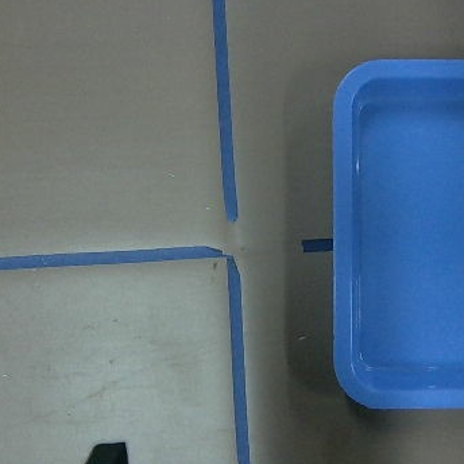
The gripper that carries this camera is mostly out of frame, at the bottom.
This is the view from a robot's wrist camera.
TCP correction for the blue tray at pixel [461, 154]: Right 13.7 cm and up 7.4 cm.
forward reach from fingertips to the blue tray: 35.8 cm.
